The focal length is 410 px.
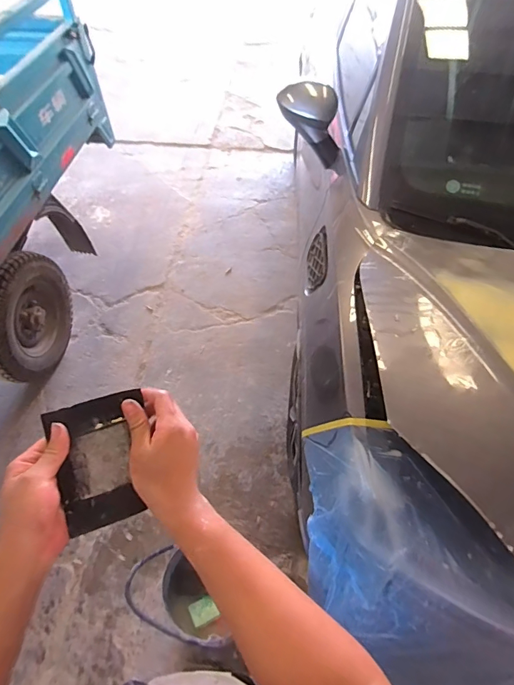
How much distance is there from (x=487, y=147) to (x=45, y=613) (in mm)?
2853

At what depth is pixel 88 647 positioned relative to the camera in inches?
54.46

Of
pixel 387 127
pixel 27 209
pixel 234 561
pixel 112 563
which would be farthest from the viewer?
pixel 27 209

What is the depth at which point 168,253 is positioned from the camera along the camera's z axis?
8.493 ft

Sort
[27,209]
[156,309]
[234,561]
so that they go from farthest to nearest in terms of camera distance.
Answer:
[156,309] → [27,209] → [234,561]

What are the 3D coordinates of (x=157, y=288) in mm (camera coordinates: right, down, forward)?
(-585, -317, 2418)

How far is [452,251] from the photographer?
0.99 metres

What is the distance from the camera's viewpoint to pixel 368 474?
863mm

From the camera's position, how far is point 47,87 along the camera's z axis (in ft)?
5.80

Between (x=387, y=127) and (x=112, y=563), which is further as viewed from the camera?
(x=112, y=563)

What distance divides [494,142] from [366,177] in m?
1.41

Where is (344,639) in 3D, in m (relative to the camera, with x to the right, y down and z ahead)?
(0.084, 0.283, 0.393)

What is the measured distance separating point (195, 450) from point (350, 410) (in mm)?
532

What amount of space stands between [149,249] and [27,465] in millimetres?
2331

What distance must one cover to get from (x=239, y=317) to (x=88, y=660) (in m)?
1.57

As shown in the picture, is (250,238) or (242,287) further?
(250,238)

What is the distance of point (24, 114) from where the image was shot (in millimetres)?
1644

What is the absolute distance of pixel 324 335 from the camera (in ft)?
3.48

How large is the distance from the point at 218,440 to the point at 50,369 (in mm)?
937

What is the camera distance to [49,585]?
1475 mm

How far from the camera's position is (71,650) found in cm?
137.3

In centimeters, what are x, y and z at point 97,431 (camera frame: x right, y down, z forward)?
(-18.1, 10.1, 46.9)
